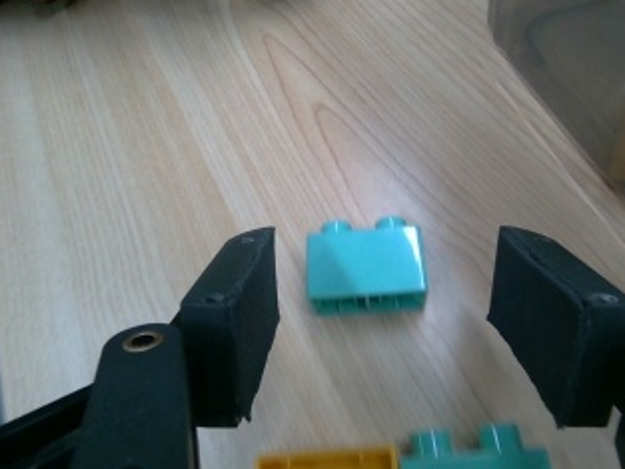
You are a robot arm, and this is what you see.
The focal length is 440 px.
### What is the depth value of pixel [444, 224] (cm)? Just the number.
13.2

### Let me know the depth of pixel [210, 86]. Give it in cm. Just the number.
17.8

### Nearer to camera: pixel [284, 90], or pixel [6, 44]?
pixel [284, 90]

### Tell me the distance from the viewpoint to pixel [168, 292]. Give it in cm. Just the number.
13.7

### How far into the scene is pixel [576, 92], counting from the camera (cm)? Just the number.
14.6

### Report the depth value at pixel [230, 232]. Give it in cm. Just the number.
14.4

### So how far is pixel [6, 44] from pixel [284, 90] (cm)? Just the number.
14.0

